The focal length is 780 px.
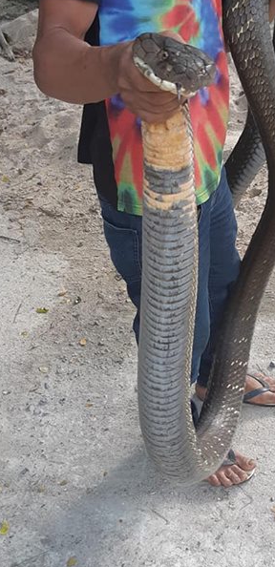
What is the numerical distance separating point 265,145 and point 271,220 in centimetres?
27

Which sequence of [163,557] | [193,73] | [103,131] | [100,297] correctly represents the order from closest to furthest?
[193,73]
[103,131]
[163,557]
[100,297]

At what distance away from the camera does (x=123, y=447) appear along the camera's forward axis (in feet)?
8.19

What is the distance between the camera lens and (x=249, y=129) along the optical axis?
2565 millimetres

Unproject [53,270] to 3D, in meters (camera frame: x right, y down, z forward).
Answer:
(-0.36, -0.06, 3.37)

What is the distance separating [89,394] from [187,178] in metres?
1.48

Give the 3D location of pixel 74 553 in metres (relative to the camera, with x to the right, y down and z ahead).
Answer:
(-0.17, 0.74, 2.17)

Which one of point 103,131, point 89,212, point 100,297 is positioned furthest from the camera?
point 89,212

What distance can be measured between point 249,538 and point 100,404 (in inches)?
28.8

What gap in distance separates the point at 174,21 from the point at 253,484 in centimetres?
138

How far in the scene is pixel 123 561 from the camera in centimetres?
212

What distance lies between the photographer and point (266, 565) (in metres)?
2.07

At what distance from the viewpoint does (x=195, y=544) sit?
7.03 feet

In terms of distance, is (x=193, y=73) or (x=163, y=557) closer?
(x=193, y=73)

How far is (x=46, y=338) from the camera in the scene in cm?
300

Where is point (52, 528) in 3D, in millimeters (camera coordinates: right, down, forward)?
(-241, 695, 2251)

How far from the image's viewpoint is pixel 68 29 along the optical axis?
53.9 inches

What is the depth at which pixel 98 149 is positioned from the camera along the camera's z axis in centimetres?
169

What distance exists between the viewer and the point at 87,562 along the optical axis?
2132 millimetres

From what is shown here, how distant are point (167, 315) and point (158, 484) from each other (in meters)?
0.94

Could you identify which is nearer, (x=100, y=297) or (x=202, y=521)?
(x=202, y=521)

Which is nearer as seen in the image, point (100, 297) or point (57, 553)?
point (57, 553)

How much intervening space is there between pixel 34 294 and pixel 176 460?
1.52 m
